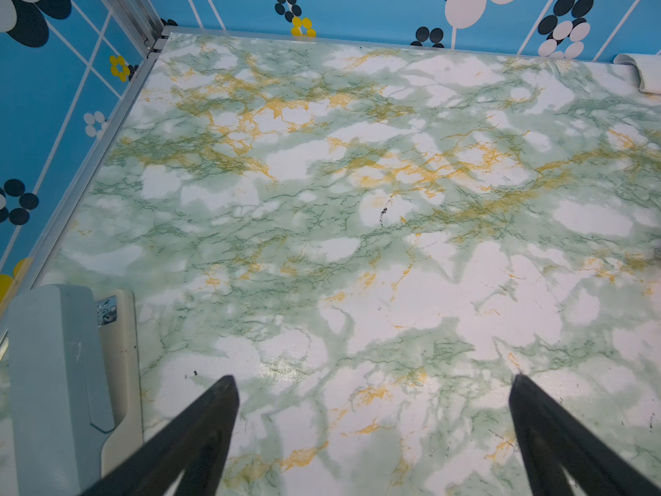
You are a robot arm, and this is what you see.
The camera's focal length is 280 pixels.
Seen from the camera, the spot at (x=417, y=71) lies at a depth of 35.1 centimetres.
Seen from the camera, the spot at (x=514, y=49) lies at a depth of 37.4 centimetres.
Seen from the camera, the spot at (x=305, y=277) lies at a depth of 27.6 centimetres.
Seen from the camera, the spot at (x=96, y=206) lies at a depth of 32.5 centimetres.
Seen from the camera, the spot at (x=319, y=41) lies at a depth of 38.9 centimetres.
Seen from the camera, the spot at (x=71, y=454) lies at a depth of 19.8 centimetres.
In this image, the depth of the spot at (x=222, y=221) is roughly 30.5 centimetres.
